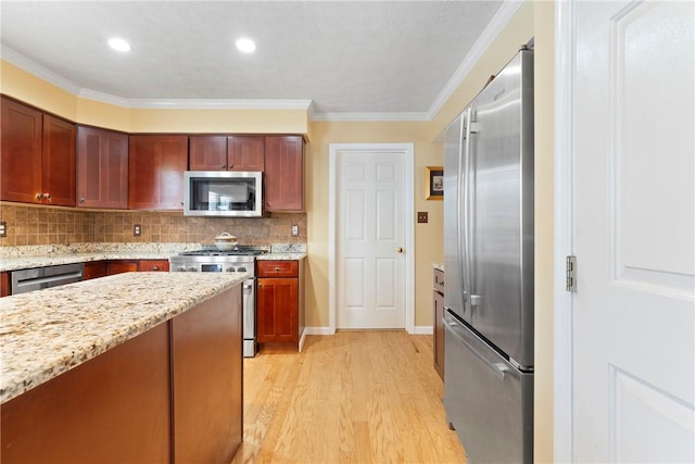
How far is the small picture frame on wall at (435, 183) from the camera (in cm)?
346.3
